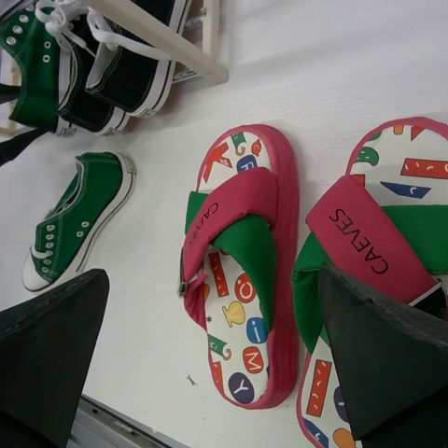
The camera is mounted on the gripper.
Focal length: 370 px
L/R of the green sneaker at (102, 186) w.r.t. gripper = left
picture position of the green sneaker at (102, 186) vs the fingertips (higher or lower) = higher
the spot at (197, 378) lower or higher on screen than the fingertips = lower
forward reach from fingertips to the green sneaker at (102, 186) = 24.2 cm
